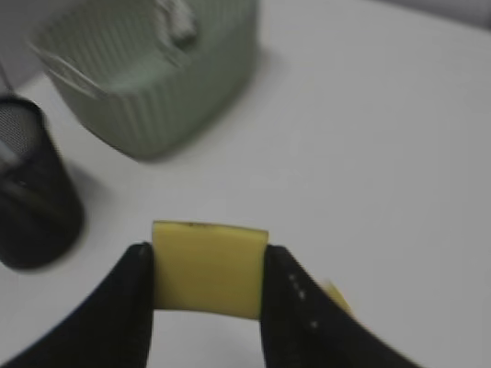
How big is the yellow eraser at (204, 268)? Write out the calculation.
Real size ≈ 2.6 cm
Edges: (156, 263), (262, 274)
Size in pixels = sqrt((262 - 156)^2 + (274 - 263)^2) = 107 px
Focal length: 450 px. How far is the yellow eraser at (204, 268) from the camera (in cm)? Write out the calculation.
Depth = focal length * real size / size in pixels = 450 * 2.6 / 107 = 10.9 cm
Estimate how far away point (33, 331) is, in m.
0.308
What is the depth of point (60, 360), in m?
0.069
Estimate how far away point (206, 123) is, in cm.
42.0
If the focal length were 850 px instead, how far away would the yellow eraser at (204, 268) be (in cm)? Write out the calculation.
Depth = focal length * real size / size in pixels = 850 * 2.6 / 107 = 20.7 cm
